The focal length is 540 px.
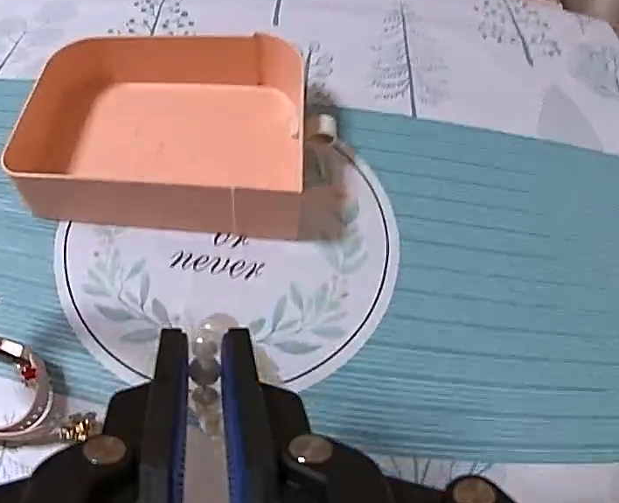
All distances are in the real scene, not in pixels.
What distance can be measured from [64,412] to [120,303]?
0.069m

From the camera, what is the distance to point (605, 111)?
0.396m

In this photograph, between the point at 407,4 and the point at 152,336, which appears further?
the point at 407,4

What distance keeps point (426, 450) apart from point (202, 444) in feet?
0.372

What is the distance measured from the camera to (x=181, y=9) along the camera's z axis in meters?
0.421

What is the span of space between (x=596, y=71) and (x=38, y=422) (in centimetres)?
50.9

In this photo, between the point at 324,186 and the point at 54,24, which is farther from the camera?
the point at 54,24

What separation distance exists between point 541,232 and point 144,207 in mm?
251

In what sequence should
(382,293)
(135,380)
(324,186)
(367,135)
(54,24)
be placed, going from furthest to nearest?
(54,24) > (367,135) > (324,186) > (382,293) > (135,380)

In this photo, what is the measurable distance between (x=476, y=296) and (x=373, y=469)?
0.242 metres

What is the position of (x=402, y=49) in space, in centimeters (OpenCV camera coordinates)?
(8.1, -16.1, 41.0)

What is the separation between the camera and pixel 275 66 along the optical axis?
35.3cm

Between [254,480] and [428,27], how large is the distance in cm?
43.2

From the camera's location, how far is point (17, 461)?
23.3cm

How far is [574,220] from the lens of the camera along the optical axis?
0.338 metres

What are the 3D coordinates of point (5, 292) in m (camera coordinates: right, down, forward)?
(-0.177, 0.027, 0.279)

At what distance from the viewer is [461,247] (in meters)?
0.321

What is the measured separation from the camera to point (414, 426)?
26.5cm

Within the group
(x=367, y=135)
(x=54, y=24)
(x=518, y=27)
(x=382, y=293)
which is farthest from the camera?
(x=518, y=27)

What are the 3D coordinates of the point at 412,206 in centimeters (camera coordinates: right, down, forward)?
(6.5, -2.7, 33.3)

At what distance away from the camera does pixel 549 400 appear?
0.276m

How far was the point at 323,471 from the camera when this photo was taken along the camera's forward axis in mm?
78

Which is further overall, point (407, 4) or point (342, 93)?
point (407, 4)
